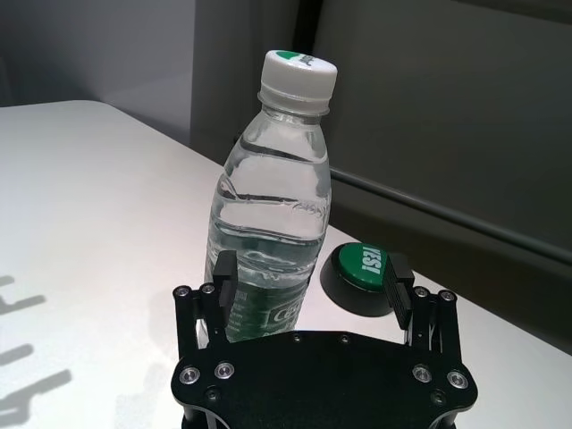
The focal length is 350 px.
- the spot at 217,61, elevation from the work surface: 0.12m
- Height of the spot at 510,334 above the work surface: 0.00m
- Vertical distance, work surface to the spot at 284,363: 0.16m
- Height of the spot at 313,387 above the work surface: 0.16m
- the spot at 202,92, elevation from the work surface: 0.08m
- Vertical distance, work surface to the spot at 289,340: 0.16m
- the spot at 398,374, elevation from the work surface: 0.16m
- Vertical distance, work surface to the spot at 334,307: 0.00m
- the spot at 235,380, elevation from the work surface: 0.16m
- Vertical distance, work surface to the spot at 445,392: 0.16m
